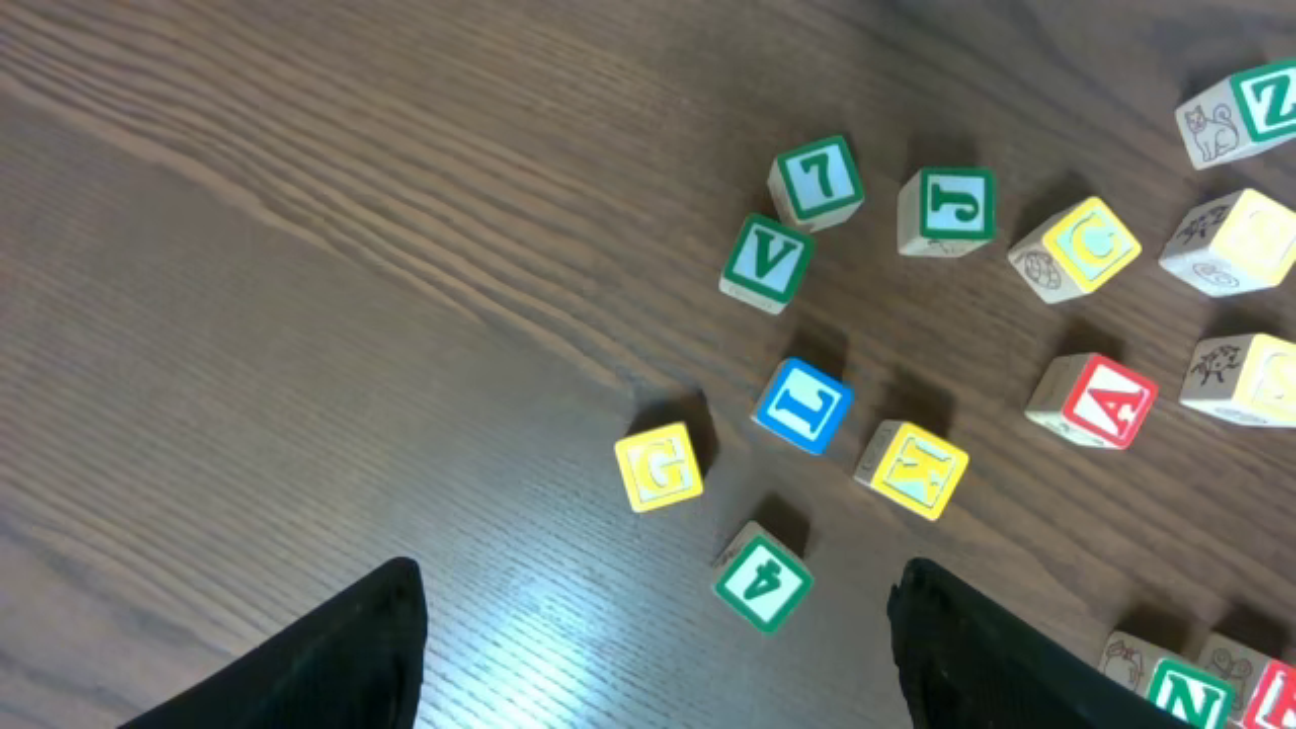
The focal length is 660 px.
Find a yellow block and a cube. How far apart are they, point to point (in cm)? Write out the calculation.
Yellow block: pixel (655, 454), depth ≈ 26.8 cm
Cube: pixel (1082, 246), depth ≈ 26.2 cm
Gap in the image plane ≈ 19.1 cm
Depth gap = 26.8 − 26.2 = 0.6 cm
Total distance = √(gap in the image plane² + depth gap²) = √(19.1² + 0.6²) = 19.1 cm
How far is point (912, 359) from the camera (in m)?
0.294
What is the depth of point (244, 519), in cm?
30.8
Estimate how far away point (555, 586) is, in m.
0.297
